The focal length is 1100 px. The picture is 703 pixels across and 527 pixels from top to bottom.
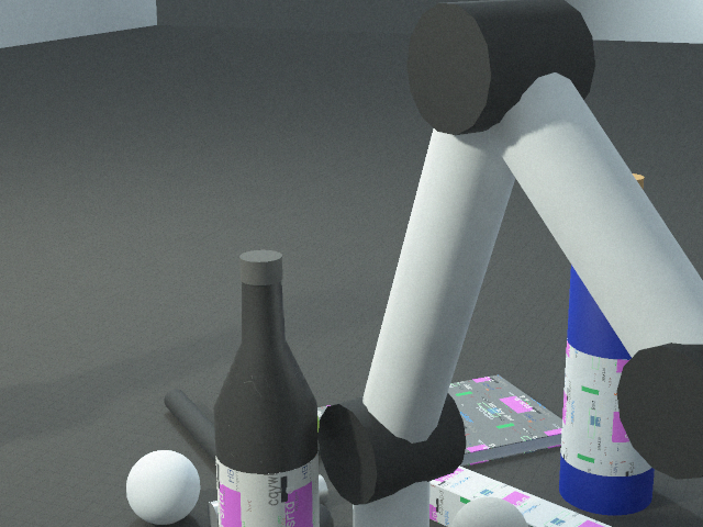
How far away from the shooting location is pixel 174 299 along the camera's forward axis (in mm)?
1624

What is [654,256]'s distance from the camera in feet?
2.065

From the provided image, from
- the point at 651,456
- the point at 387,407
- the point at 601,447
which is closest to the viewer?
the point at 651,456

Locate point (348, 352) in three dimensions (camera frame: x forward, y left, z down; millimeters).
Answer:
(1415, 4, 115)

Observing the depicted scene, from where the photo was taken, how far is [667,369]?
0.620 meters

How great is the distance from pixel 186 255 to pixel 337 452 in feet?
3.454

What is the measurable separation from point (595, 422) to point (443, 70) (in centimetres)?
46.2

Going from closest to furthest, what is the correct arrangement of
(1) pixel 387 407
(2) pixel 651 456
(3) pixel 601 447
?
(2) pixel 651 456 → (1) pixel 387 407 → (3) pixel 601 447

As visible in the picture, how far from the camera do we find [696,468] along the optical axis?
24.21 inches

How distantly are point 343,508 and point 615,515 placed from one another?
25.3 centimetres

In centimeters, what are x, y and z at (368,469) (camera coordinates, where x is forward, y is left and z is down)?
(80.2, -1.2, 15.0)

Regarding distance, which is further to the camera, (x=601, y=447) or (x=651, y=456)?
(x=601, y=447)

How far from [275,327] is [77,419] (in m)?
0.527

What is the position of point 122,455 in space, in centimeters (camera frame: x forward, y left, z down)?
(114.6, 23.7, 19.9)

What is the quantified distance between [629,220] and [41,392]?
0.869m

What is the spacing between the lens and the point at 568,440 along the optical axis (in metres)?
1.031

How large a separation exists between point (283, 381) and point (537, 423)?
0.472 m

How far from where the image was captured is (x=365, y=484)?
2.655 ft

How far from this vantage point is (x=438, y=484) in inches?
39.42

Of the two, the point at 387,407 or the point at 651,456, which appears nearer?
the point at 651,456

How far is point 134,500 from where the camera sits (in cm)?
98.6

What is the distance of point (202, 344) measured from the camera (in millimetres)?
1448
